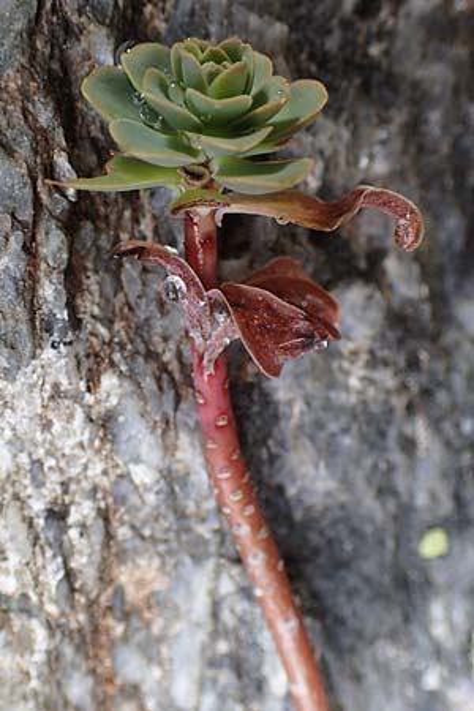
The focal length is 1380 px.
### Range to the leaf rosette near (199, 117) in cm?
18.6 cm.

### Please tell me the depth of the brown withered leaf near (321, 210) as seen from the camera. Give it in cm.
Roughly 19.7 cm.

